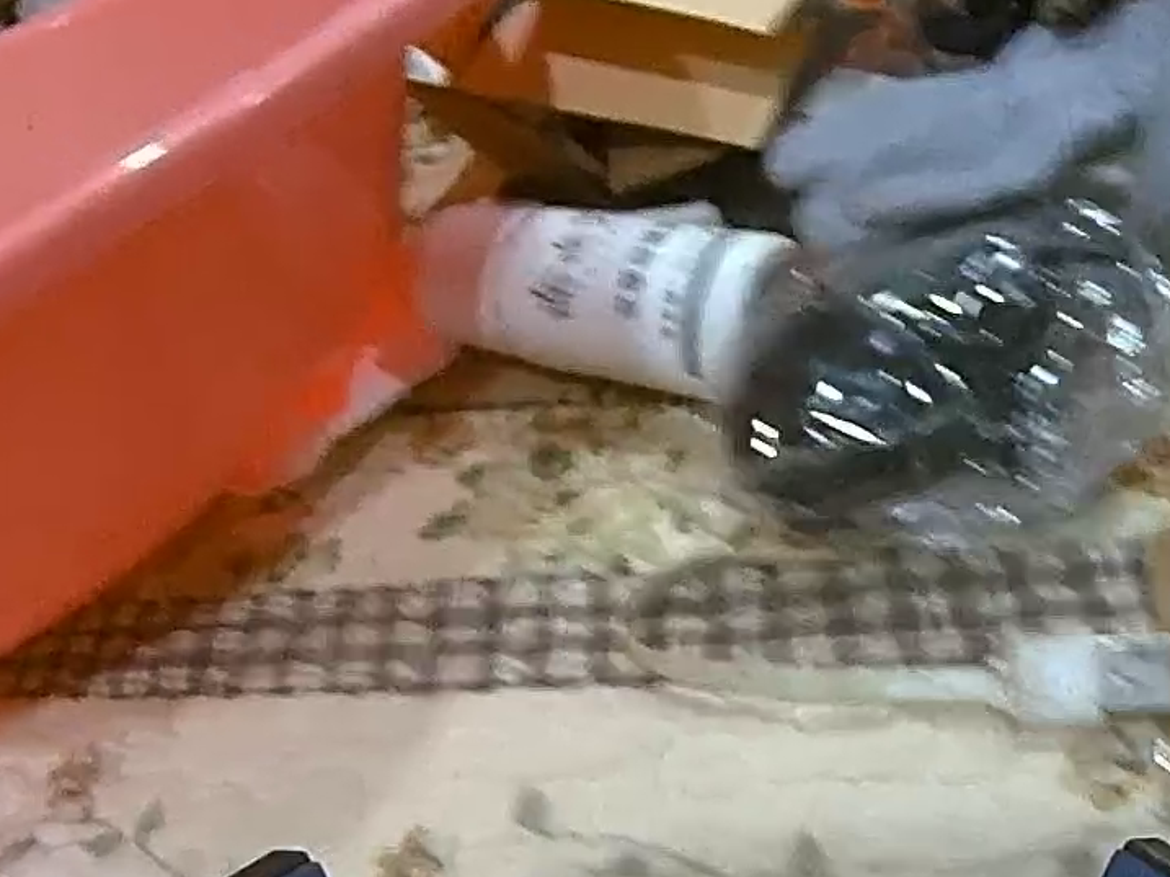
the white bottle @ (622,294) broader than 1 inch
yes
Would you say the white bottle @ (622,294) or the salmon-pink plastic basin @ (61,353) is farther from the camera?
the white bottle
